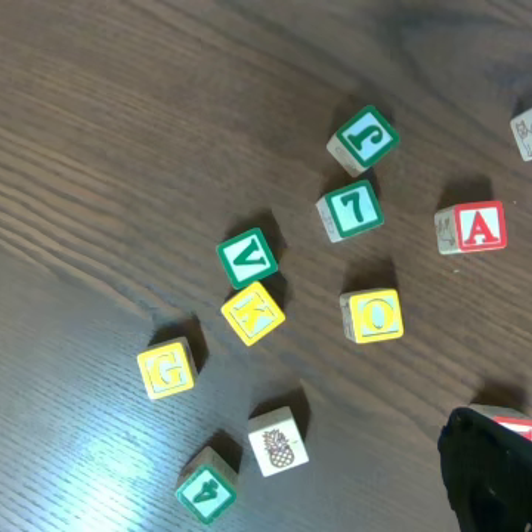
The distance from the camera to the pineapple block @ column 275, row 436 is 11.7 in.
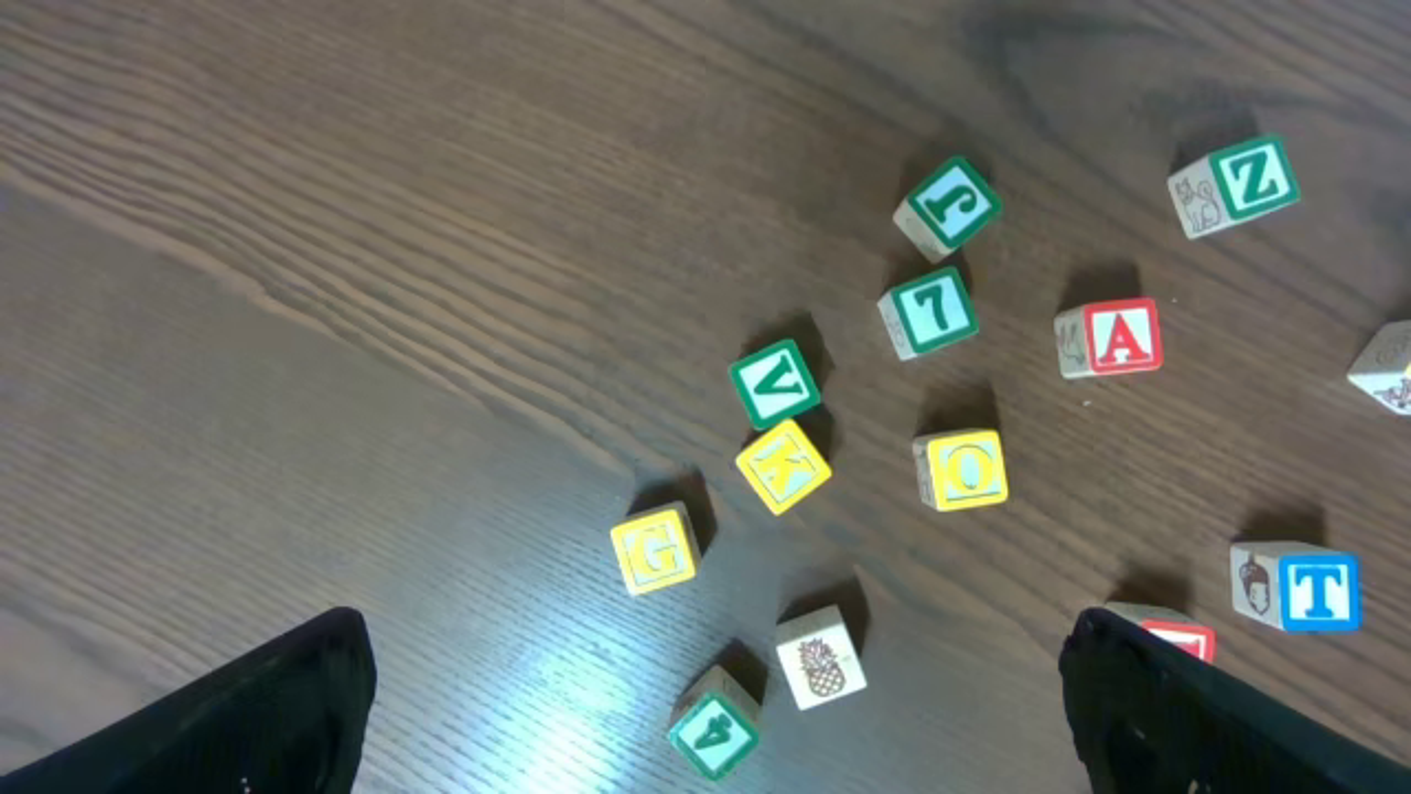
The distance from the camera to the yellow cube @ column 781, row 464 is 11.8 in.
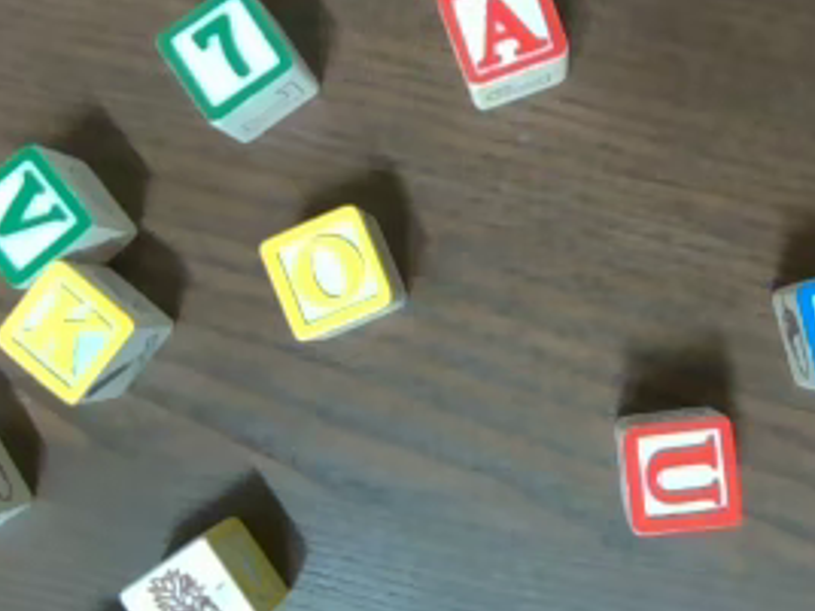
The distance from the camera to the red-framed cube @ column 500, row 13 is 10.6 in.
